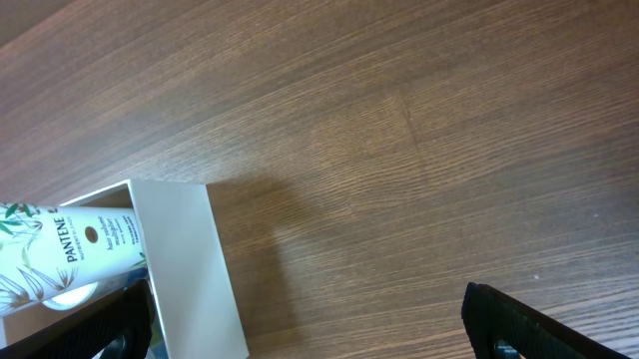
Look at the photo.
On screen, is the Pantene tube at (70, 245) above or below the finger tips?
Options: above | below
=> above
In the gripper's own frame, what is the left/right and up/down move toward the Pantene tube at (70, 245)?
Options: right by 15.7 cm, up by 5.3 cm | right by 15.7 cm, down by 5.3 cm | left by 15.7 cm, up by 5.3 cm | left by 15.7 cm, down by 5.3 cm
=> left by 15.7 cm, down by 5.3 cm
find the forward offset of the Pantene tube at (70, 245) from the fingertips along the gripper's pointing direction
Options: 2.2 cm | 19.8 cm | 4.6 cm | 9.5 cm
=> 9.5 cm
